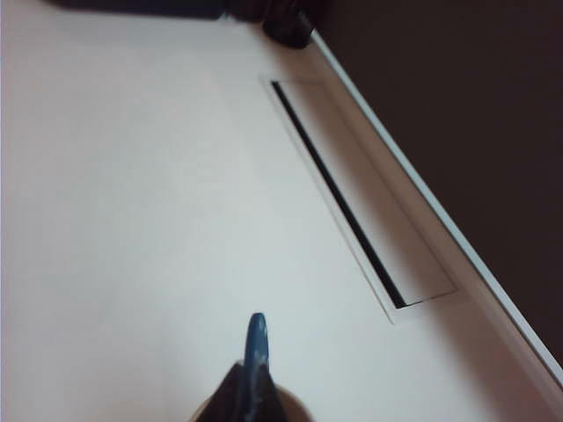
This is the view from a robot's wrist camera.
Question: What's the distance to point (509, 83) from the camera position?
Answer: 40.1 centimeters

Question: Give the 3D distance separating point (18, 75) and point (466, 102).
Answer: 48.1 centimeters

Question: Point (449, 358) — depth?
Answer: 38.1 centimeters

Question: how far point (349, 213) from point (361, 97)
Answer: 25.8 centimeters

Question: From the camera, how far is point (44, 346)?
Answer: 27.4 centimeters

